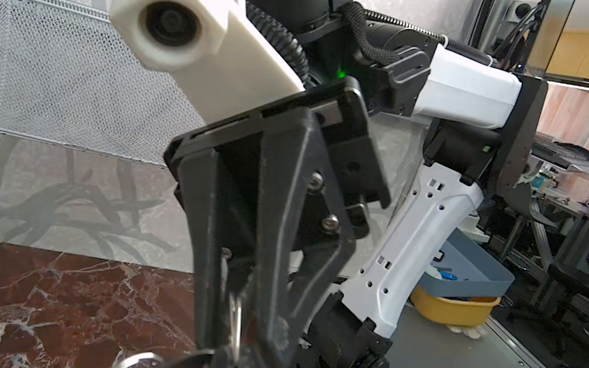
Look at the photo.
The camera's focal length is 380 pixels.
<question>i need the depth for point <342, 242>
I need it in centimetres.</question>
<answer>Roughly 17.3cm.</answer>
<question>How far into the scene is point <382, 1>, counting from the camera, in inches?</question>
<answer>26.9in.</answer>
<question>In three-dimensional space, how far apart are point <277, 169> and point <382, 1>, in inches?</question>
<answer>Estimated: 25.0in.</answer>
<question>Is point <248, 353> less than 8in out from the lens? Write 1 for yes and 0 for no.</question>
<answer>1</answer>
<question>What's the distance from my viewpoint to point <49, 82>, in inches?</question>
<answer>Maybe 21.2in.</answer>
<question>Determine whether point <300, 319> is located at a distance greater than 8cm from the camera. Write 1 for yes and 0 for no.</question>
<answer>1</answer>
